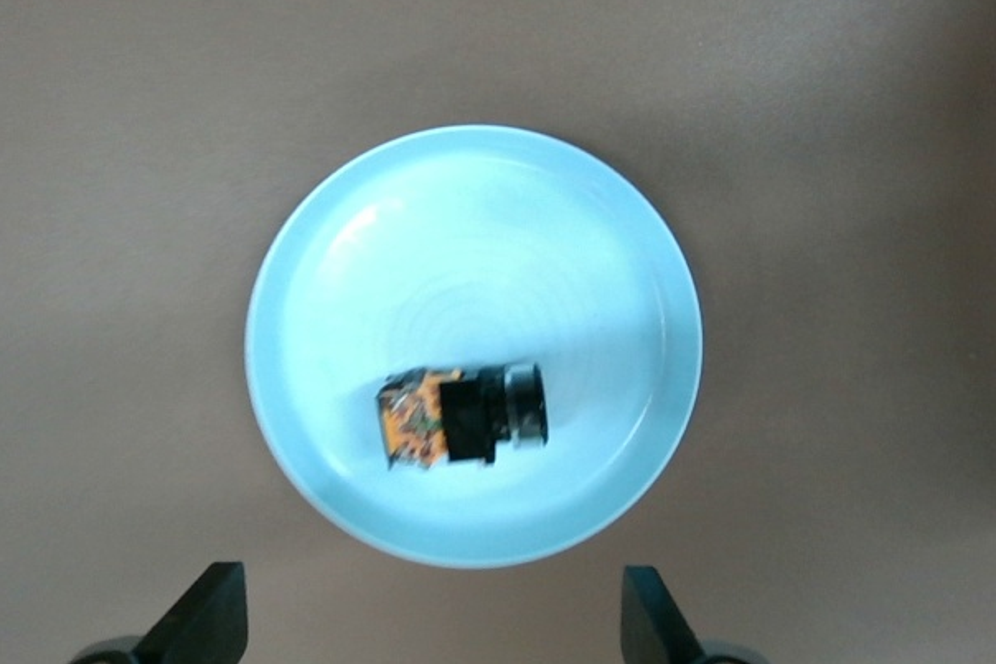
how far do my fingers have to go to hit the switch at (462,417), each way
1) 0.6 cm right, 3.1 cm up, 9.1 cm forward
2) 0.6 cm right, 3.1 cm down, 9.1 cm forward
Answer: 1) 0.6 cm right, 3.1 cm up, 9.1 cm forward
